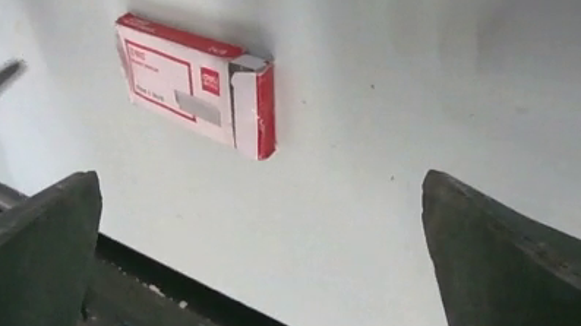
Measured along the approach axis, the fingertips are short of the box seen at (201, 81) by 7.4 centimetres.
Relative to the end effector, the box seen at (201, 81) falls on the left.
